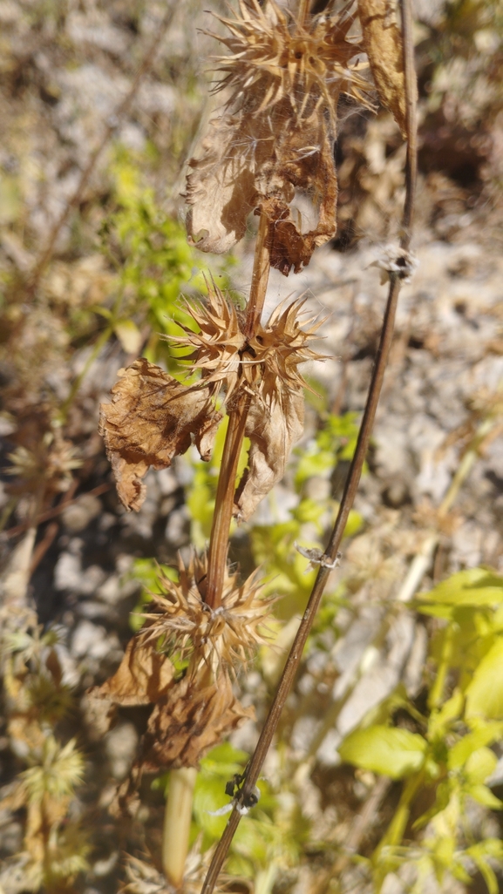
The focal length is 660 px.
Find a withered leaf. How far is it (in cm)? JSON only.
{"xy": [153, 425], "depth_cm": 15.7}
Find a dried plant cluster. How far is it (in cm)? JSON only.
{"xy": [222, 383], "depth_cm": 15.3}
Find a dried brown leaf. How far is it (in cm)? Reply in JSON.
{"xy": [305, 176], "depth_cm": 14.8}
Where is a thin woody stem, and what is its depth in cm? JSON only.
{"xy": [234, 433], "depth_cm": 15.8}
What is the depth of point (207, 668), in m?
0.179
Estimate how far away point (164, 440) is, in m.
0.158
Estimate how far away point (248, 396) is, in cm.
15.3
